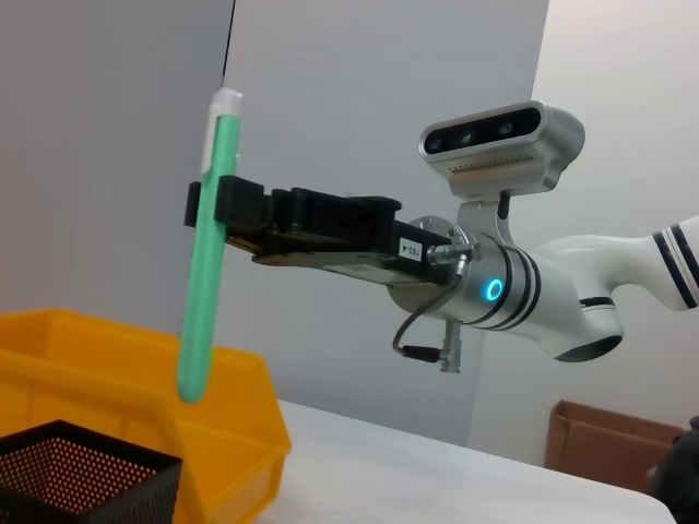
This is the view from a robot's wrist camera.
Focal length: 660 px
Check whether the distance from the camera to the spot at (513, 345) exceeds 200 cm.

yes

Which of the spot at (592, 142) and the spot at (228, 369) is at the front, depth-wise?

the spot at (228, 369)

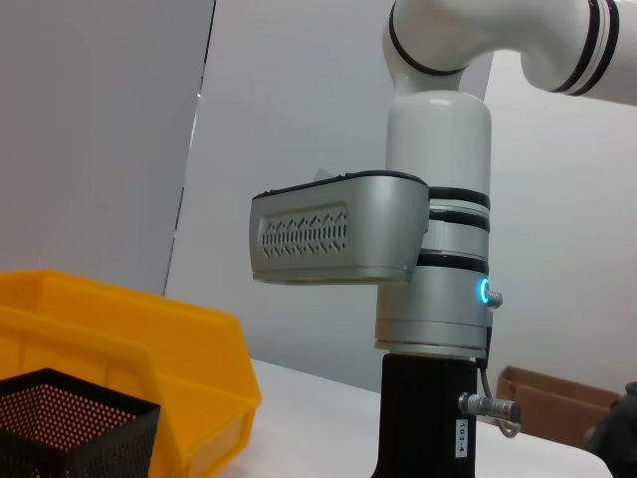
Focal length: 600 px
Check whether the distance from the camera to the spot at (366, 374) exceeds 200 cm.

no

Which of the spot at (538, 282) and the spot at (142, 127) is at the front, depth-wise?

the spot at (142, 127)

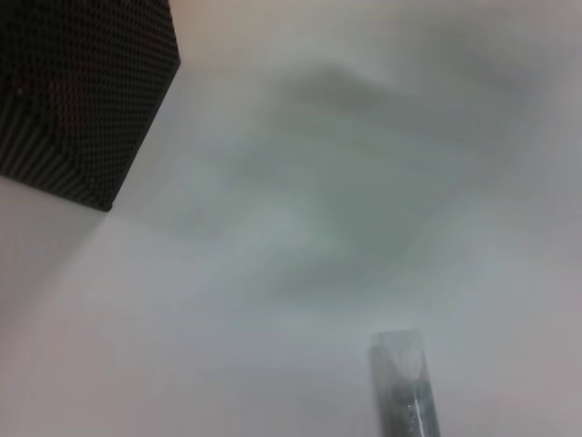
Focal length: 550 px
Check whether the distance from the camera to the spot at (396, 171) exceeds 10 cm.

yes

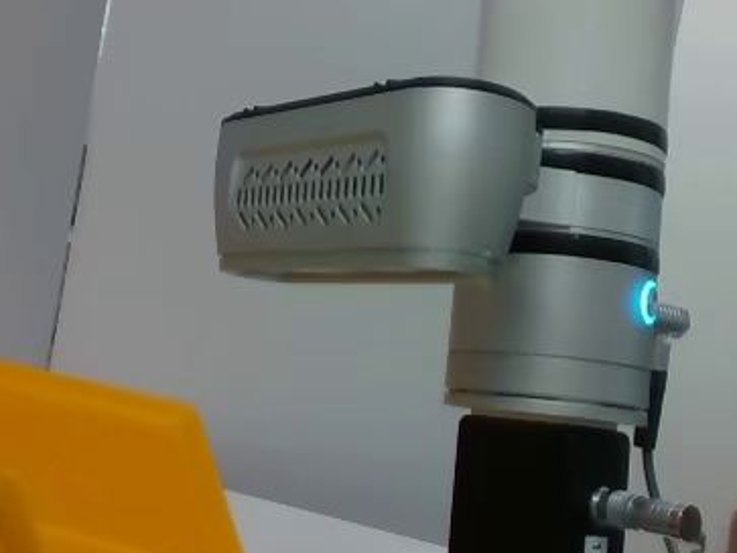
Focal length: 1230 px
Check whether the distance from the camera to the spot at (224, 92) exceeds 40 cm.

yes

